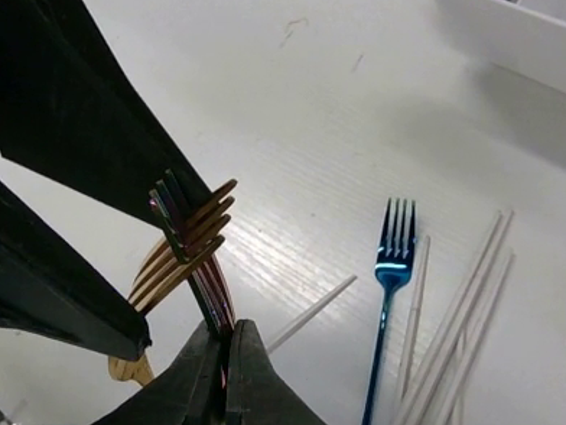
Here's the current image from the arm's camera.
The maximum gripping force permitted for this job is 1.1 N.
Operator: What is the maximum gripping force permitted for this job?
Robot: 1.1 N
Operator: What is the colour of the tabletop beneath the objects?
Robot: The tabletop is white.
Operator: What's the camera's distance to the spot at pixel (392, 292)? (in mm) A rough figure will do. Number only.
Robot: 375
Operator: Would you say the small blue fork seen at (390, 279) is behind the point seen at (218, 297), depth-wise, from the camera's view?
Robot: Yes
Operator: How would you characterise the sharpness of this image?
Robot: Slightly soft and grainy
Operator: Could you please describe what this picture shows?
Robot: Black gripper fingers are positioned above a pale surface with several forks in view and a number of thin, light-coloured sticks lying on the surface.
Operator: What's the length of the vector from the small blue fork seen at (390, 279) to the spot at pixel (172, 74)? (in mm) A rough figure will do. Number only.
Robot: 254
